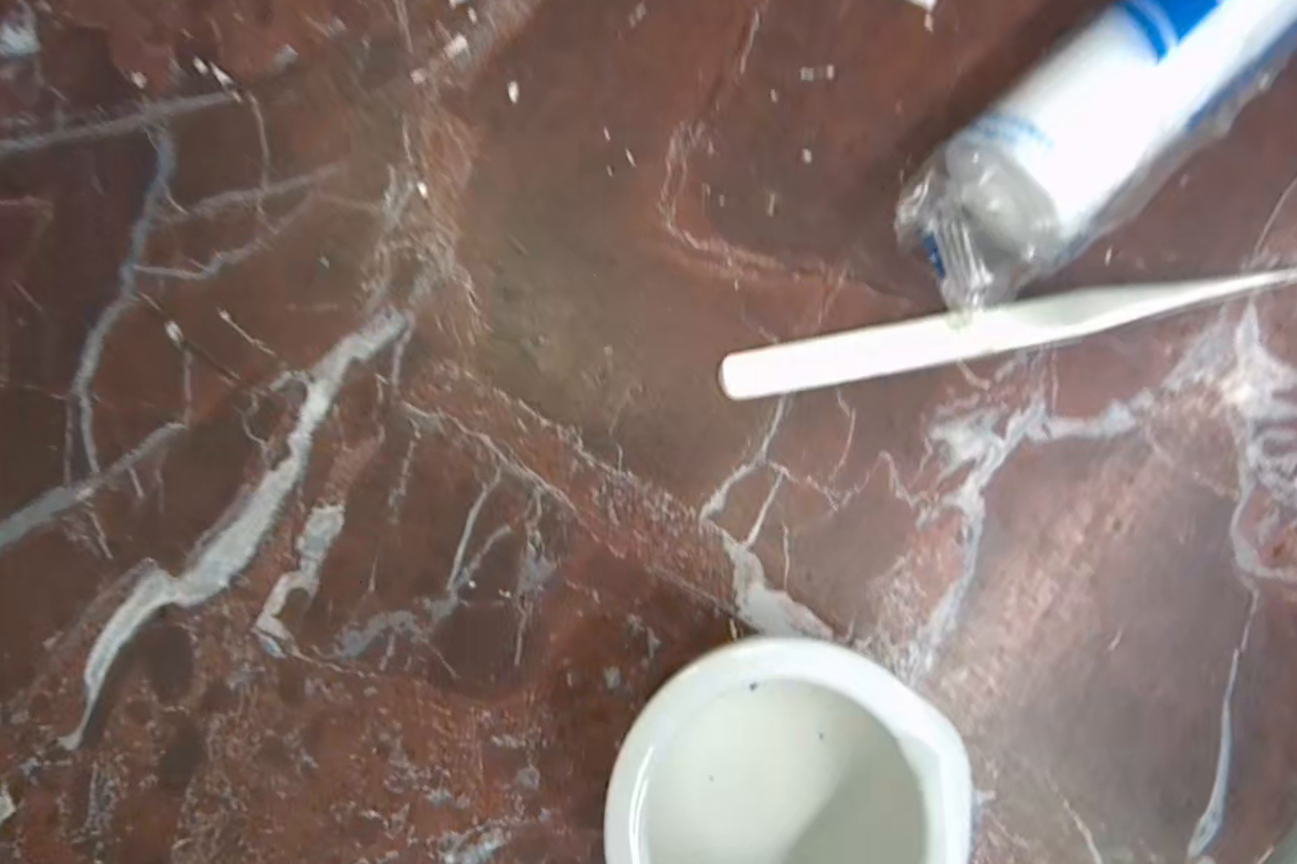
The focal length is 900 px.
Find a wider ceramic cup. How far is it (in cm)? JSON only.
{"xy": [787, 830], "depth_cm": 20.2}
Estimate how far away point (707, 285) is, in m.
0.212
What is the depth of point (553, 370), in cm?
21.3
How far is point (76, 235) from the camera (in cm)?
21.9
